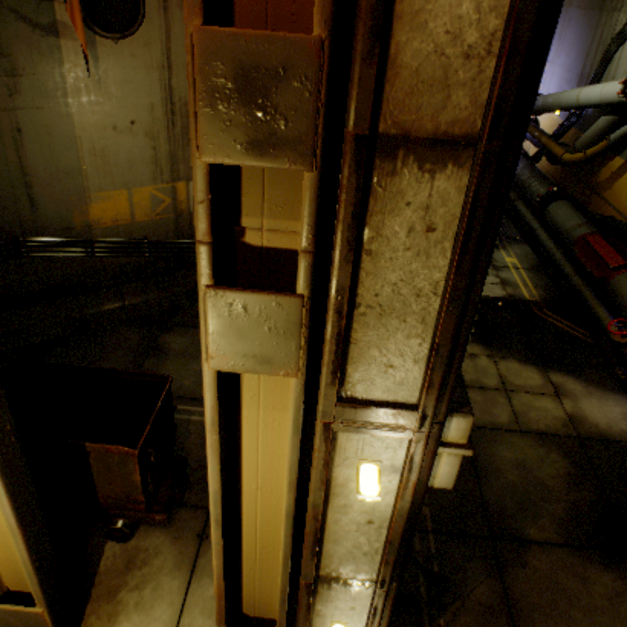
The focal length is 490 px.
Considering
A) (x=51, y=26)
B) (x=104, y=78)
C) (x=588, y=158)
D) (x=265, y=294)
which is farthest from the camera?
(x=588, y=158)

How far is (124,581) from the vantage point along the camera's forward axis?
4915 millimetres

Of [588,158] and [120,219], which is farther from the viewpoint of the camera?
[588,158]

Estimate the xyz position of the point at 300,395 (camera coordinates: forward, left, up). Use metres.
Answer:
(2.49, 0.06, -0.39)

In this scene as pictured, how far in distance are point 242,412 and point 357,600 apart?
5.97 ft

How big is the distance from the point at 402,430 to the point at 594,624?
3824 mm

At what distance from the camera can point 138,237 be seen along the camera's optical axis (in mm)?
7725

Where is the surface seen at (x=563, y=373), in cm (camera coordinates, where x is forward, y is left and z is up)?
(765, -386, -88)

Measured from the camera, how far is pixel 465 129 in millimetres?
1744

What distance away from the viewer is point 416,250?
2.06 metres

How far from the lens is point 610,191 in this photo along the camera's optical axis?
440 inches

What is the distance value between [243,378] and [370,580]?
1.83 m

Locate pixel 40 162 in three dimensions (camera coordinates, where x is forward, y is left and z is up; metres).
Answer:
(6.41, 3.65, 2.05)

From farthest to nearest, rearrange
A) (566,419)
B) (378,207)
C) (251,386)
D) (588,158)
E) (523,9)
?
(588,158) > (566,419) > (251,386) > (378,207) > (523,9)

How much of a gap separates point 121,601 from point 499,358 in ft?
19.3

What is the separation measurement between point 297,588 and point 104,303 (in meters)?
5.78

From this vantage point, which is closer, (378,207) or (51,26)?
(378,207)

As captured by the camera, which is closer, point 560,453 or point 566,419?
point 560,453

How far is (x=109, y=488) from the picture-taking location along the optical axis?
15.5ft

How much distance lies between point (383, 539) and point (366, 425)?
3.47 ft

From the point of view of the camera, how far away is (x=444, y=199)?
1.91 meters

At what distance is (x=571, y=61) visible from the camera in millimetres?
13315

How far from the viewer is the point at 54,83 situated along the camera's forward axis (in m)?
5.96
